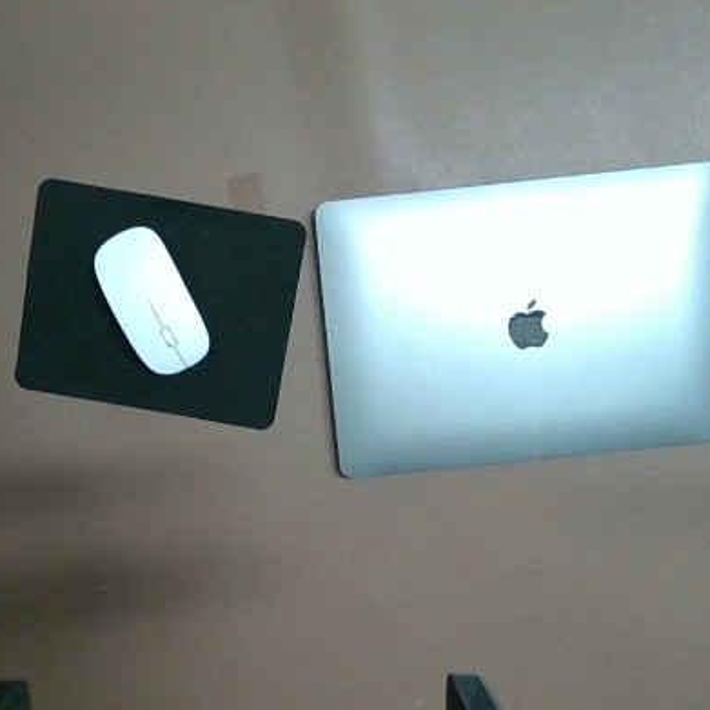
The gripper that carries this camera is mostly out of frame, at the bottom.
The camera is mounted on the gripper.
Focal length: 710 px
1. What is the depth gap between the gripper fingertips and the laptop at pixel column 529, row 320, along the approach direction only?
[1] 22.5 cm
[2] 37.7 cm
2
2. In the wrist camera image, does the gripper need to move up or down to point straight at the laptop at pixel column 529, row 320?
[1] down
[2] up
2
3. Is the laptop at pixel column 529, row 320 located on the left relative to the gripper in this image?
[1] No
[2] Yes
1
